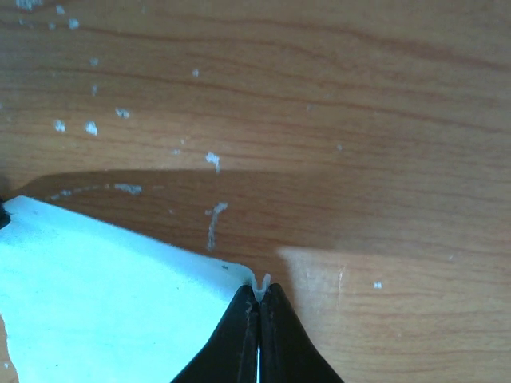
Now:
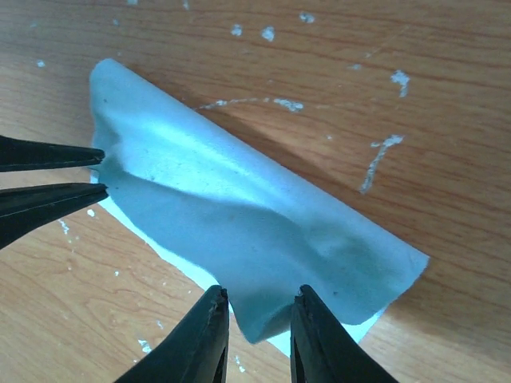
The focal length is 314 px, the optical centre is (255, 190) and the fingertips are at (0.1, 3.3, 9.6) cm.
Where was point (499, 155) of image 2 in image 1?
[296, 207]
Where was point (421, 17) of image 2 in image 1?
[214, 110]
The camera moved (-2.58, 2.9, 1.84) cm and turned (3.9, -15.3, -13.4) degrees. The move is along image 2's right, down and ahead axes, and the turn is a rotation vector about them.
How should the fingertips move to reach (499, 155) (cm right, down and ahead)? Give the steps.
Same point in image 1: (296, 207)
Lens distortion: small
Without the rotation = (296, 207) rotated by (-3.9, 15.3, 13.4) degrees = (378, 251)
Disparity in x = 378 - 499 = -121 px
Pixels from centre = 378 - 255 = 123 px
Depth = (focal length * move right - pixels from centre * move ahead) / disparity = (314 * (-2.58) - 123 * 1.84) / (-121) = (-810.12 - 226.32) / (-121) = -1036.44 / (-121) = 8.6 cm
Right of the camera = (x - centre x) * depth / focal length = (499 - 255) * 8.6 / 314 = 6.7 cm
Down from the camera = (y - centre y) * depth / focal length = (155 - 190) * 8.6 / 314 = -1.0 cm
Offset = (right, down, depth) - fingertips = (6.7, -1.0, 8.6) - (0.1, 3.3, 9.6) = (6.6, -4.3, -1.0) cm
If I closed now, would that point be between the fingertips? no
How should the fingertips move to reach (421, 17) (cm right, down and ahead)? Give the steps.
Same point in image 1: (214, 110)
Lens distortion: small
Without the rotation = (214, 110) rotated by (-3.9, 15.3, 13.4) degrees = (315, 134)
Disparity in y = 134 - 17 = 117 px
Pixels from centre = 134 - 190 = -56 px
Depth = (focal length * move down - pixels from centre * move ahead) / disparity = (314 * 2.9 - (-56) * 1.84) / 117 = (910.6 - (-103.04)) / 117 = 1013.64 / 117 = 8.7 cm
Right of the camera = (x - centre x) * depth / focal length = (421 - 255) * 8.7 / 314 = 4.6 cm
Down from the camera = (y - centre y) * depth / focal length = (17 - 190) * 8.7 / 314 = -4.8 cm
Offset = (right, down, depth) - fingertips = (4.6, -4.8, 8.7) - (0.1, 3.3, 9.6) = (4.5, -8.1, -0.9) cm
If I closed now, would that point be between the fingertips? no
